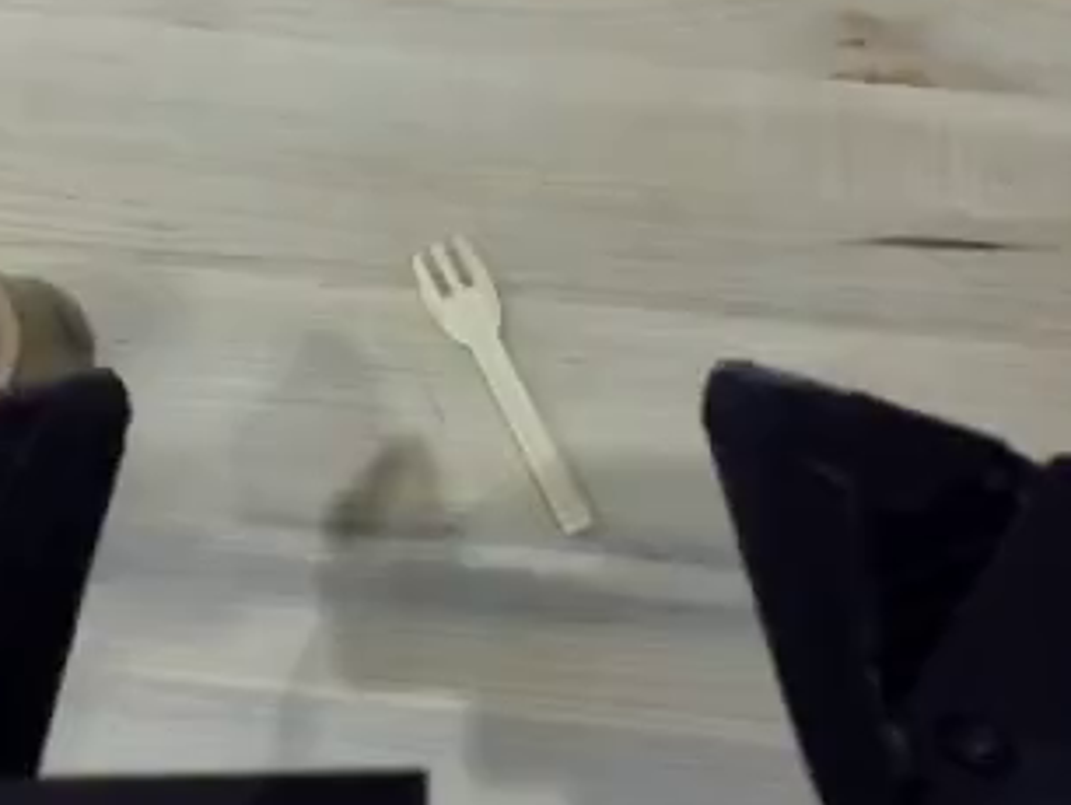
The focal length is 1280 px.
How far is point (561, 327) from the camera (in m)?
0.456
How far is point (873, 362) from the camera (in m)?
0.450
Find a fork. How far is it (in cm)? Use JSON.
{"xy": [463, 302], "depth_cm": 45.5}
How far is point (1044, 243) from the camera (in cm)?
45.5
